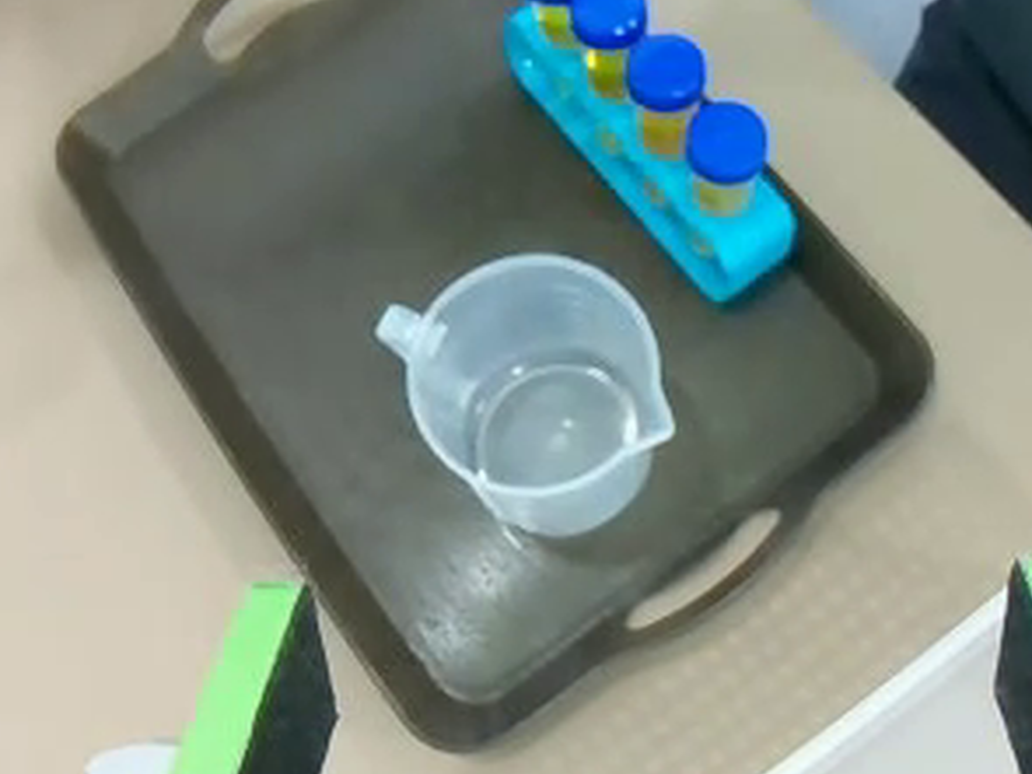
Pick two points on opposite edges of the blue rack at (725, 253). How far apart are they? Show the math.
True size ≈ 17.5 cm
Edge pixels: (514, 14), (771, 271)
Apparent size = √((771 - 514)² + (271 - 14)²) = 363 px
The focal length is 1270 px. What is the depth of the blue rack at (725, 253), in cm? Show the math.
Depth = focal length · true size / apparent size = 1270 · 17.5 / 363 = 61.2 cm
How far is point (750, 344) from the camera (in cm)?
59.5
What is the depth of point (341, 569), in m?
0.55
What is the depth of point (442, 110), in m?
0.65
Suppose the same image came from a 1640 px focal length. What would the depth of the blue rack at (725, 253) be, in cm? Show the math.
Depth = focal length · true size / apparent size = 1640 · 17.5 / 363 = 79.1 cm
